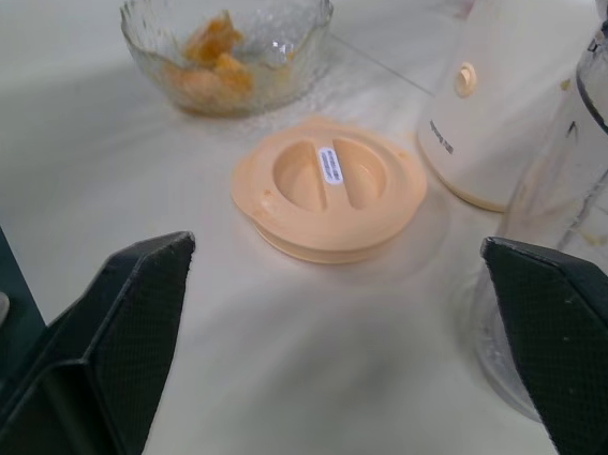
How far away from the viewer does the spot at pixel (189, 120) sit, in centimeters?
37.9 centimeters

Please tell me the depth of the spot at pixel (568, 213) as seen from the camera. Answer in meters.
0.143 meters

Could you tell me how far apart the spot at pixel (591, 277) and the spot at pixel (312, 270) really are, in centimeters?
21.0 centimeters

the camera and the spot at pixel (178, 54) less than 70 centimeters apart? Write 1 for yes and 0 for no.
1

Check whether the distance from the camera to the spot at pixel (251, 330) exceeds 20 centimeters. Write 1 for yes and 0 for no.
1

